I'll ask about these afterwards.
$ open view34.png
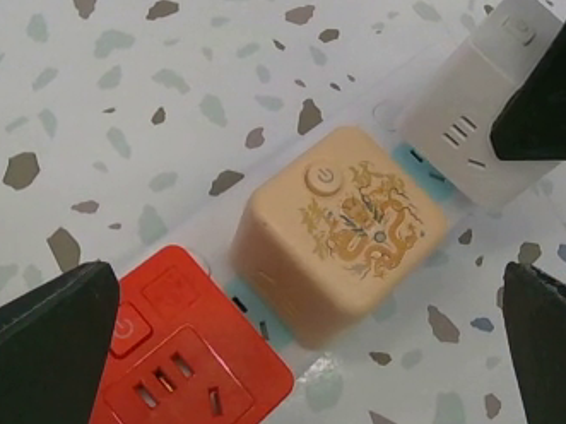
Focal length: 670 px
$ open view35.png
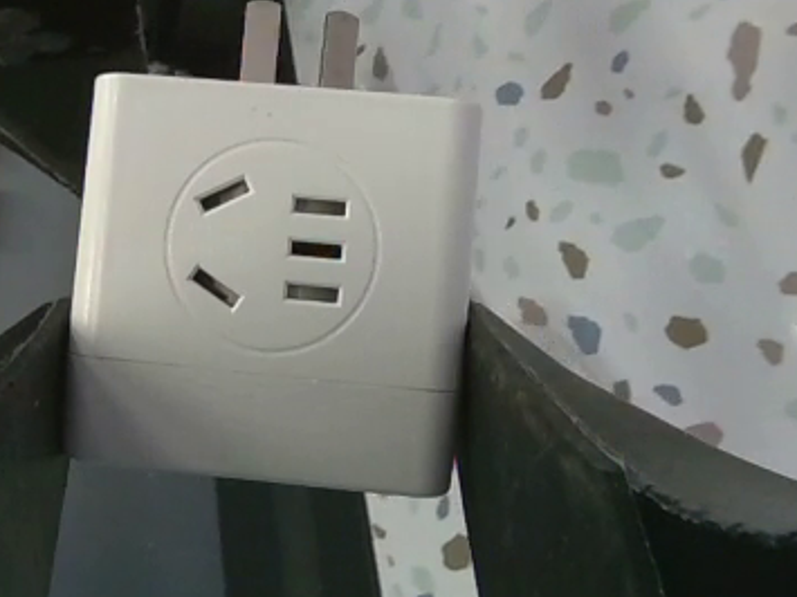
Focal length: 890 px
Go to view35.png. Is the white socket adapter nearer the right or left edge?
Left
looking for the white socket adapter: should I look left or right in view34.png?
Right
